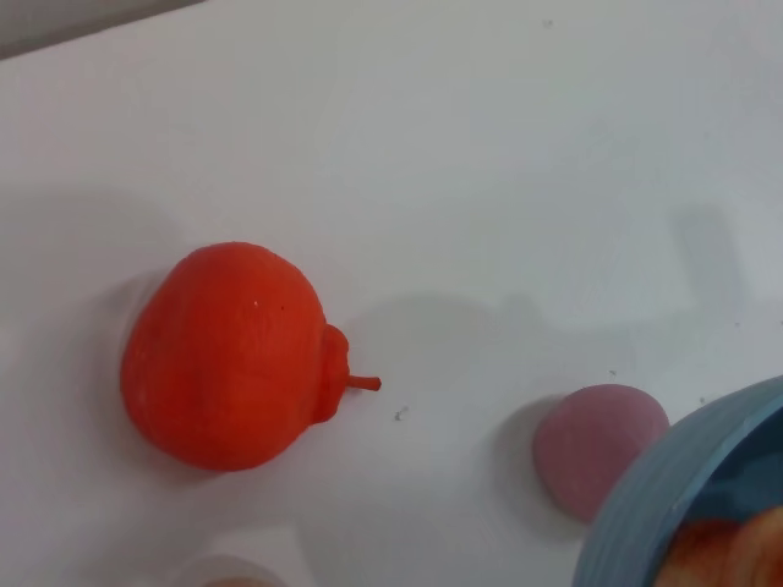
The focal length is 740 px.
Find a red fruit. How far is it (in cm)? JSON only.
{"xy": [226, 355], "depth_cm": 24.8}
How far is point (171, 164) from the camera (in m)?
0.328
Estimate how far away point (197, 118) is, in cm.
34.0
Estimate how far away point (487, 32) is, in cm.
42.1
